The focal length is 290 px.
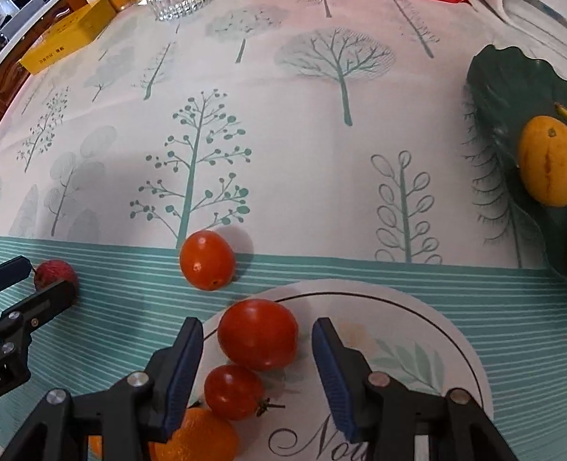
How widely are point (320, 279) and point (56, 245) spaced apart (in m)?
0.197

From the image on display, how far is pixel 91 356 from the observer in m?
0.140

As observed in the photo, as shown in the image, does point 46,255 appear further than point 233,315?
Yes

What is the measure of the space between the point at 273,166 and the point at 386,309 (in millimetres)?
103

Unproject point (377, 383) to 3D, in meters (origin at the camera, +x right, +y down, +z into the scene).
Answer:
(0.029, 0.044, 0.072)

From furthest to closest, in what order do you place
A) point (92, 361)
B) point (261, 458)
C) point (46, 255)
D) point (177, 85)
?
1. point (177, 85)
2. point (46, 255)
3. point (92, 361)
4. point (261, 458)

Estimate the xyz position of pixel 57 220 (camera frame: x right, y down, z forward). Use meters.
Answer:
(-0.183, -0.012, 0.180)

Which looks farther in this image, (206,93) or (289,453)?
(206,93)

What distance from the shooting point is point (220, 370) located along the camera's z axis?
0.114 meters

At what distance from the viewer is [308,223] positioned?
0.154 metres

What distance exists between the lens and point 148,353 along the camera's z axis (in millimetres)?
138

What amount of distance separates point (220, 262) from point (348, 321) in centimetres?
6.9

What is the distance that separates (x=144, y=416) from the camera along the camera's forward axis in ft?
0.183

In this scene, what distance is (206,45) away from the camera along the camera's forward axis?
22.6 centimetres

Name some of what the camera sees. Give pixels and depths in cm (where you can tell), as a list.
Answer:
- yellow melon (552, 167)
- white plate (434, 377): 11.8 cm
- smaller tomato (234, 391): 10.8 cm
- dark green dish (504, 101)
- orange (198, 445): 9.1 cm
- large tomato (257, 334): 11.3 cm

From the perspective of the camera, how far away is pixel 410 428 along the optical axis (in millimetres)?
53

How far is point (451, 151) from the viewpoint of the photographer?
16.0 cm

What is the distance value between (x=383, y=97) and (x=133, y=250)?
0.647 feet
